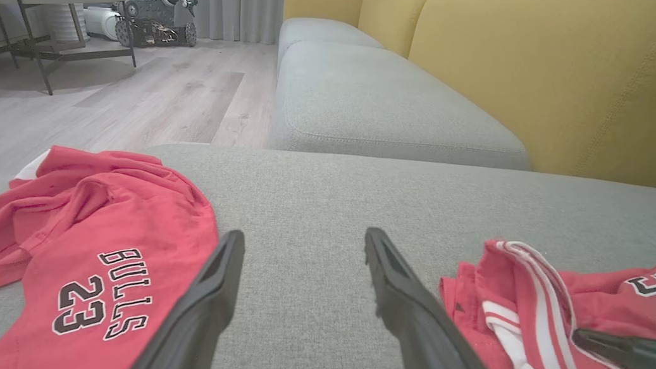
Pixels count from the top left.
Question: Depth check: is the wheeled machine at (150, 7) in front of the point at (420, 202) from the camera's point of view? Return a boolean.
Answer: false

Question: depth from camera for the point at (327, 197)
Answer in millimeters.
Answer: 347 millimeters

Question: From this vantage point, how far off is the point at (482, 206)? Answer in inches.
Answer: 14.6 inches

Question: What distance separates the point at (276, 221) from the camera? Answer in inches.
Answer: 11.8 inches

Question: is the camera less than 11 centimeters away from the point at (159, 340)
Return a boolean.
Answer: true

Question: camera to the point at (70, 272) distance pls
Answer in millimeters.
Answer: 191 millimeters

